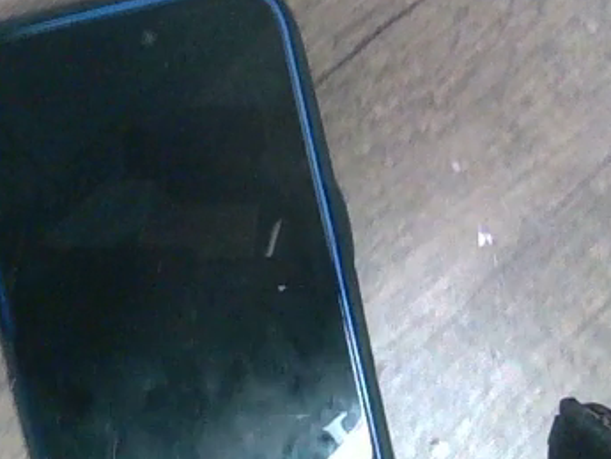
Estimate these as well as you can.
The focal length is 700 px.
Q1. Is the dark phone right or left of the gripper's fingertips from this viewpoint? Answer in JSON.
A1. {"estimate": "left"}

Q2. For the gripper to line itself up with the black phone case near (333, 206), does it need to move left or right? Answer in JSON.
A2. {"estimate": "right"}

